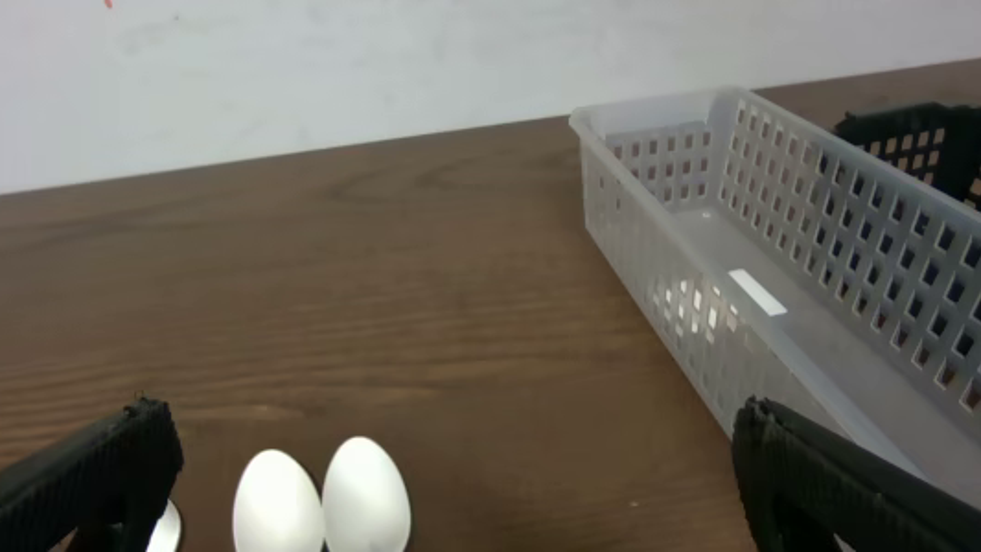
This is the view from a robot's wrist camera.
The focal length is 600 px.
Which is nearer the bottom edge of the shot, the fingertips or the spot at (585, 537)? The spot at (585, 537) is nearer the bottom of the shot than the fingertips.
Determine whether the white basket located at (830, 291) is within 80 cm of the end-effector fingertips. yes
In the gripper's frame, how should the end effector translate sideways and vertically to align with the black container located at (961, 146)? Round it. Move 33 cm right and 5 cm down.
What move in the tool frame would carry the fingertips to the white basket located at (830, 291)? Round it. Move the gripper 22 cm right, 12 cm down and 22 cm forward.
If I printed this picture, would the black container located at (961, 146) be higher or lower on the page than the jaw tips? In the picture, the black container located at (961, 146) appears higher than the jaw tips.
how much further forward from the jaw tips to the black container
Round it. About 29 cm.
